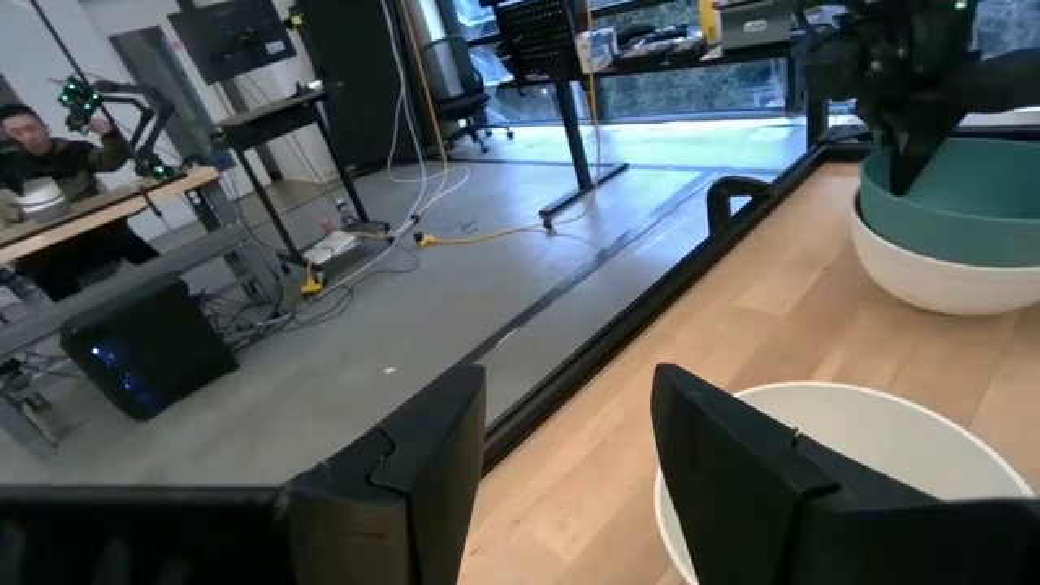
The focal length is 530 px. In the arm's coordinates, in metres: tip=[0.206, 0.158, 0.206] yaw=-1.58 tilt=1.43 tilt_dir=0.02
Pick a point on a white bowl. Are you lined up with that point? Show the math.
White bowl: at (940, 272)
Spot straight below the gripper: below the picture
Offset right in the picture ≈ 0.251 m
Offset up in the picture ≈ 0.242 m
Picture right, in the arm's axes = (cos(yaw), sin(yaw)) = (cos(-1.58), sin(-1.58)) = (-0.009, -1.000)
Picture up, in the arm's axes = (-sin(yaw), cos(yaw)) = (1.000, -0.009)
Move = offset right · picture right + offset up · picture up = 0.251 · (-0.009, -1.000) + 0.242 · (1.000, -0.009) = (0.240, -0.253) m
Goal = tip + move = (0.206, 0.158) + (0.240, -0.253) = (0.446, -0.095) m
Length of the move = √(0.240² + (-0.253)²) = 0.349 m
Lined up (within 0.02 m)? 0.349 ≥ 0.02, so no
